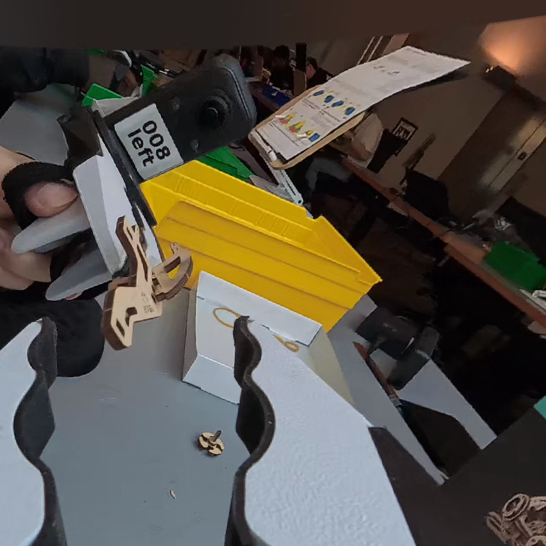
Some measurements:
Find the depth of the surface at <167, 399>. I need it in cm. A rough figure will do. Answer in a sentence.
From the lens, the surface at <167, 399> is about 39 cm away.
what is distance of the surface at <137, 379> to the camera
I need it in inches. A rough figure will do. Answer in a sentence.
The surface at <137, 379> sits 15 in from the camera.
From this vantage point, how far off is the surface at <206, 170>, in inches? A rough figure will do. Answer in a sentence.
The camera is separated from the surface at <206, 170> by 29 in.
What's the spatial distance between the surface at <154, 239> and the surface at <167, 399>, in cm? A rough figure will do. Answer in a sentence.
The segment joining the surface at <154, 239> and the surface at <167, 399> has a length of 18 cm.
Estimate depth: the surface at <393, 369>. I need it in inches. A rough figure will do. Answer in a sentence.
The distance between the lens and the surface at <393, 369> is 27 in.
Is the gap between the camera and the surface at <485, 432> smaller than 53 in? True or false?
True.
